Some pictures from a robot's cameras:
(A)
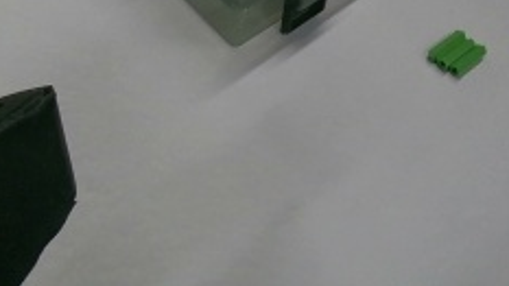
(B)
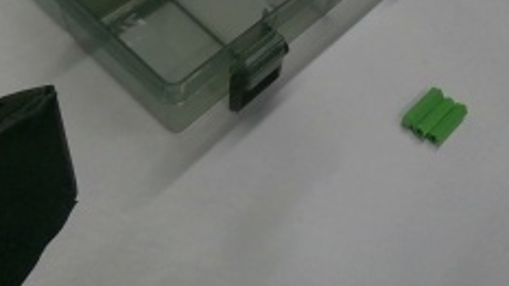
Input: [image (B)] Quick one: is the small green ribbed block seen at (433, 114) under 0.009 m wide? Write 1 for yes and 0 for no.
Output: 0
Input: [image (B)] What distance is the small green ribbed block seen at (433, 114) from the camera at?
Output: It's 0.210 m away.
